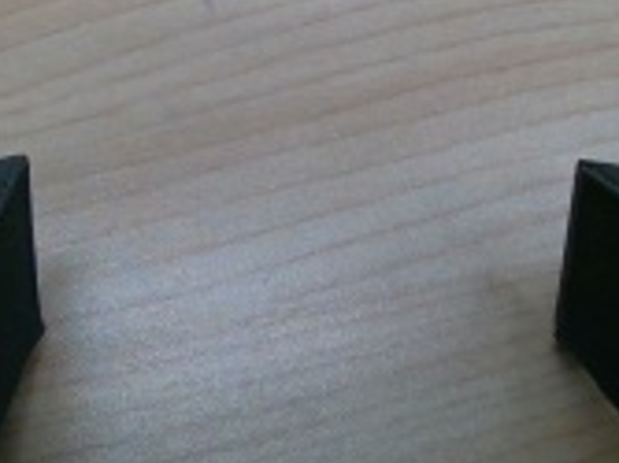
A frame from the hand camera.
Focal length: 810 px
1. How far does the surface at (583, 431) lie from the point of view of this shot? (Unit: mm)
Maybe 106 mm.
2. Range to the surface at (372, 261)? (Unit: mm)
I'd estimate 113 mm.
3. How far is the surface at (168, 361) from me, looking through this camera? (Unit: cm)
Somewhere near 10.4 cm.
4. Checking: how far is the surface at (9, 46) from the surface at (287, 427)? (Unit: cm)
Looks like 7.2 cm.
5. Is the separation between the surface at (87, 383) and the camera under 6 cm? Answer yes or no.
no
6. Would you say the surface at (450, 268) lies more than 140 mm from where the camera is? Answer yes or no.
no
